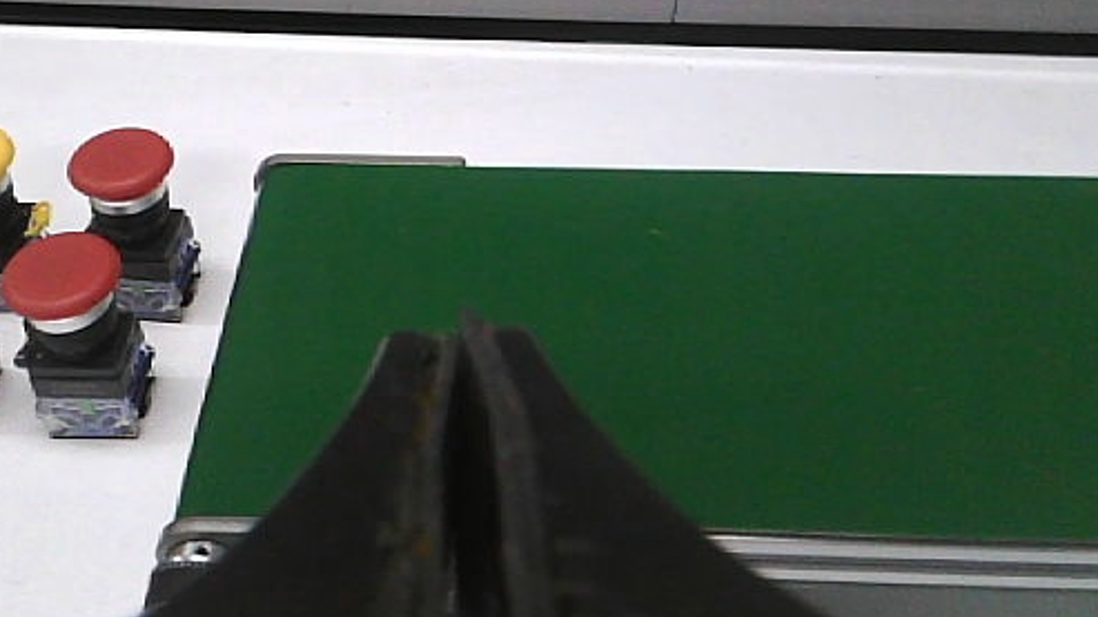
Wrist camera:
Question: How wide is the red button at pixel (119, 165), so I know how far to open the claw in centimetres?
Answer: 3.7 centimeters

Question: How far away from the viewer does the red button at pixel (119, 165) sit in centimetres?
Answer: 40.4 centimeters

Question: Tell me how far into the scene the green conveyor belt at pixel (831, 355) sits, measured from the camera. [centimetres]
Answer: 34.2 centimeters

